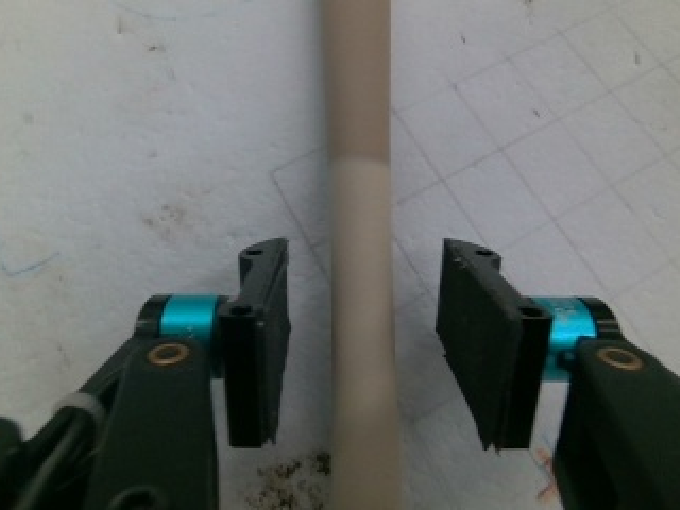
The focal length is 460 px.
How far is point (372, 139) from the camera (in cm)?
11.9
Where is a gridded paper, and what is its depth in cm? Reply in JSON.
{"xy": [615, 160], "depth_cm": 12.5}
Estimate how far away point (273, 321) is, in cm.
7.5
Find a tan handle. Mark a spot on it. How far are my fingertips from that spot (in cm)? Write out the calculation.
Where the fingertips would meet: at (360, 285), depth ≈ 11.4 cm
Tan handle: at (360, 264), depth ≈ 9.4 cm
Forward = object depth - fingertip depth = 9.4 - 11.4 = -2.0 cm
Right of the fingertips ≈ -0.2 cm
Down from the fingertips ≈ -0.5 cm
Total distance = √(forward² + right² + down²) = √((-2.0)² + (-0.2)² + (-0.5)²) = 2.1 cm
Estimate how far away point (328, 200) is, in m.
0.121
